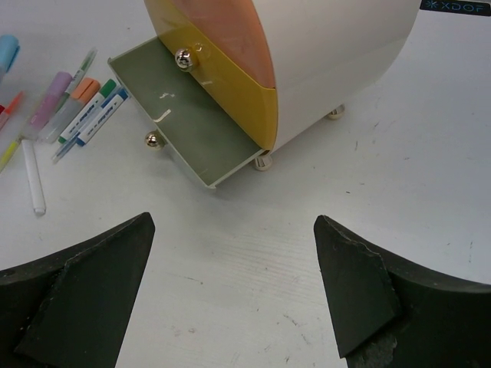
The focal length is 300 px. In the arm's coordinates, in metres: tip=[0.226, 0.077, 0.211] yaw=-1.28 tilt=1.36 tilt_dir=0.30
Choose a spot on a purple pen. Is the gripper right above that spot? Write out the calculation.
Purple pen: pixel (44, 111)
Where the gripper would land: (253, 286)
Offset right in the picture ≈ -0.302 m
Offset up in the picture ≈ 0.243 m
Picture right, in the arm's axes = (cos(yaw), sin(yaw)) = (cos(-1.28), sin(-1.28)) = (0.287, -0.958)
Picture up, in the arm's axes = (-sin(yaw), cos(yaw)) = (0.958, 0.287)
Move = offset right × picture right + offset up × picture up = -0.302 × (0.287, -0.958) + 0.243 × (0.958, 0.287) = (0.146, 0.359) m
New position = tip + move = (0.226, 0.077) + (0.146, 0.359) = (0.372, 0.436) m
Distance to move = √(0.146² + 0.359²) = 0.388 m
Lined up (within 0.02 m)? 0.388 ≥ 0.02, so no
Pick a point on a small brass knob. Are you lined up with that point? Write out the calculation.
Small brass knob: pixel (186, 59)
Where the gripper would land: (253, 286)
Offset right in the picture ≈ -0.054 m
Offset up in the picture ≈ 0.183 m
Picture right, in the arm's axes = (cos(yaw), sin(yaw)) = (cos(-1.28), sin(-1.28)) = (0.287, -0.958)
Picture up, in the arm's axes = (-sin(yaw), cos(yaw)) = (0.958, 0.287)
Move = offset right × picture right + offset up × picture up = -0.054 × (0.287, -0.958) + 0.183 × (0.958, 0.287) = (0.160, 0.104) m
New position = tip + move = (0.226, 0.077) + (0.160, 0.104) = (0.386, 0.181) m
Distance to move = √(0.160² + 0.104²) = 0.191 m
Lined up (within 0.02 m)? 0.191 ≥ 0.02, so no
